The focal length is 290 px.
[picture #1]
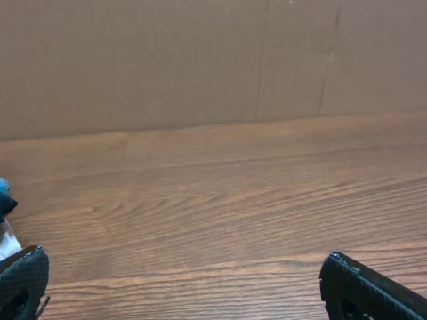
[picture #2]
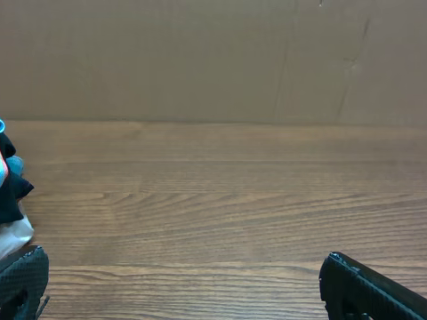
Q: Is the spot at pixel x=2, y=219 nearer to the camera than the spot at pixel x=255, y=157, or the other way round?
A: the spot at pixel x=2, y=219
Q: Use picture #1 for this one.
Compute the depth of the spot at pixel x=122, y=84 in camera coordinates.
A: 55.5 cm
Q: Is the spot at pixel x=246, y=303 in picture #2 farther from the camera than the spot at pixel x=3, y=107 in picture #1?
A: no
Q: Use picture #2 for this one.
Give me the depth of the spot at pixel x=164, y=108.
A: 60.1 cm
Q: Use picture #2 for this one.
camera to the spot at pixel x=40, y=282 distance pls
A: 8.7 cm
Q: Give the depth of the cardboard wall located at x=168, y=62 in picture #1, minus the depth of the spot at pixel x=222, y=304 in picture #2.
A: 28.7 cm
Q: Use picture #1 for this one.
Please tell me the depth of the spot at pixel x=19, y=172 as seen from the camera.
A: 45.2 cm
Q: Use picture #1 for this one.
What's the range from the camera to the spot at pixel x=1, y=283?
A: 6.7 cm
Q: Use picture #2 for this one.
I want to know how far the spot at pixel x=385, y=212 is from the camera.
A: 40.4 cm
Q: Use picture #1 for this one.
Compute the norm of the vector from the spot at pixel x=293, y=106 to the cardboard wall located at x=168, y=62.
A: 28.5 cm
